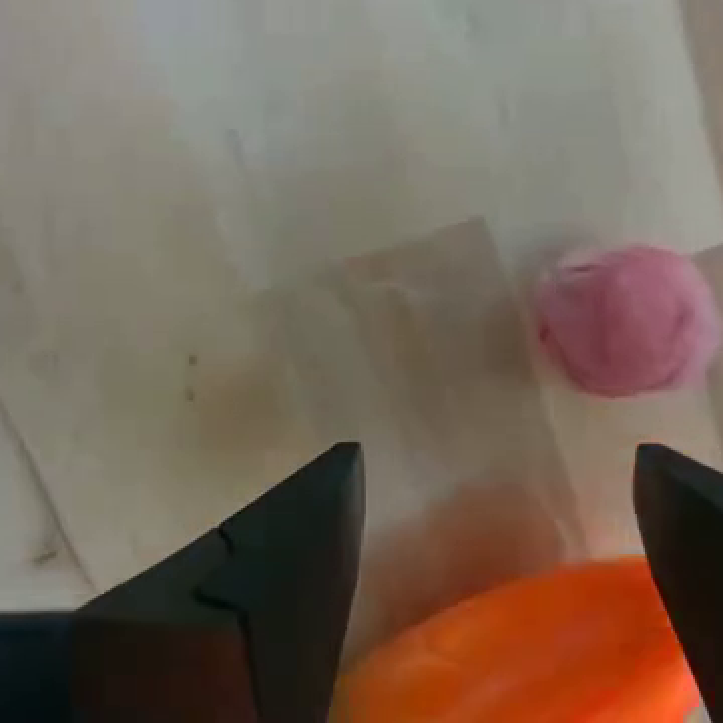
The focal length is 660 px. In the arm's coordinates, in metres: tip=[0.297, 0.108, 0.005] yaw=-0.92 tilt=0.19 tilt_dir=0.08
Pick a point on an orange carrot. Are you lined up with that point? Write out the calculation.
Orange carrot: at (549, 643)
Where the gripper would land: (503, 446)
Error right in the image ≈ 0.007 m
Error up in the image ≈ -0.033 m
Image right, in the arm's axes = (cos(yaw), sin(yaw)) = (cos(-0.92), sin(-0.92)) = (0.606, -0.796)
Image up, in the arm's axes = (-sin(yaw), cos(yaw)) = (0.796, 0.606)
Move = error right × image right + error up × image up = 0.007 × (0.606, -0.796) + (-0.033) × (0.796, 0.606) = (-0.022, -0.026) m
Target = tip + move = (0.297, 0.108) + (-0.022, -0.026) = (0.275, 0.082) m
Length of the move = √((-0.022)² + (-0.026)²) = 0.034 m
Lined up (within 0.02 m)? 0.034 ≥ 0.02, so no
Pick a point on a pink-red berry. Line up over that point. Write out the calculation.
Pink-red berry: at (623, 318)
Where the gripper would land: (503, 446)
Error right in the image ≈ 0.015 m
Error up in the image ≈ 0.026 m
Image right, in the arm's axes = (cos(yaw), sin(yaw)) = (cos(-0.92), sin(-0.92)) = (0.606, -0.796)
Image up, in the arm's axes = (-sin(yaw), cos(yaw)) = (0.796, 0.606)
Move = error right × image right + error up × image up = 0.015 × (0.606, -0.796) + 0.026 × (0.796, 0.606) = (0.030, 0.004) m
Target = tip + move = (0.297, 0.108) + (0.030, 0.004) = (0.327, 0.112) m
Length of the move = √(0.030² + 0.004²) = 0.030 m
Lined up before moving (within 0.02 m)? 0.030 ≥ 0.02, so no
